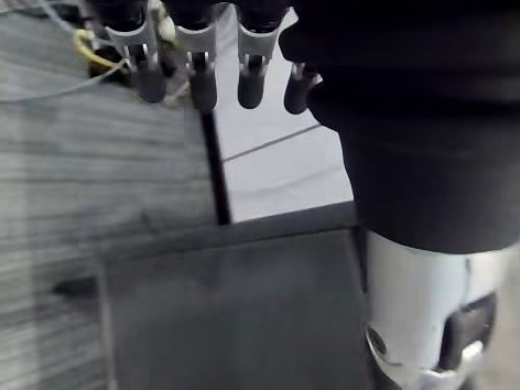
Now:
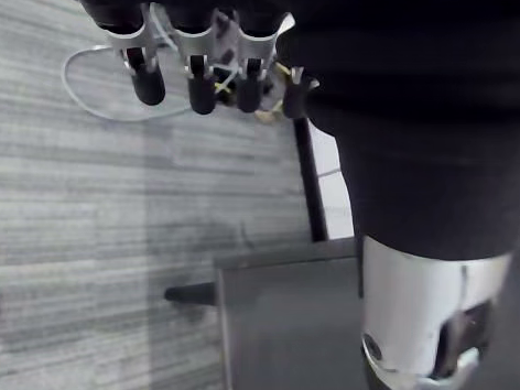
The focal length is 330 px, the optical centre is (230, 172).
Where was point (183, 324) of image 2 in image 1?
[77, 317]
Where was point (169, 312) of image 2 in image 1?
[59, 306]
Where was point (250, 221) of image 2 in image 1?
[153, 208]
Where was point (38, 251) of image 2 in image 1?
out of view
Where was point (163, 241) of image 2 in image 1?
[51, 233]
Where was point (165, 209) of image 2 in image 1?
[53, 198]
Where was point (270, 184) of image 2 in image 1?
[172, 167]
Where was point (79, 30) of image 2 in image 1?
out of view
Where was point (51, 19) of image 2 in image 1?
out of view
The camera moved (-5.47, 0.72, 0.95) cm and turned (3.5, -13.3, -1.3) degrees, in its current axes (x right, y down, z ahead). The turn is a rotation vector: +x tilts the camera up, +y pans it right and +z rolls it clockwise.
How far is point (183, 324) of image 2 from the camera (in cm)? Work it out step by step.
Same point in image 1: (77, 317)
Lens distortion: small
Without the rotation = (77, 317) rotated by (-3.5, 13.3, 1.3) degrees = (156, 327)
Shift in x = 156 − 183 = -27 px
Pixels from centre = 156 − 230 = -74 px
Depth = (focal length × move right − pixels from centre × move ahead) / shift = (330 × (-5.47) − (-74) × 0.95) / (-27) = (-1805.1 − (-70.3)) / (-27) = -1734.8 / (-27) = 64.3 cm
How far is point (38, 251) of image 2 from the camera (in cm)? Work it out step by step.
Same point in image 1: out of view, so can't triangulate
Depth ≈ 54.3 cm
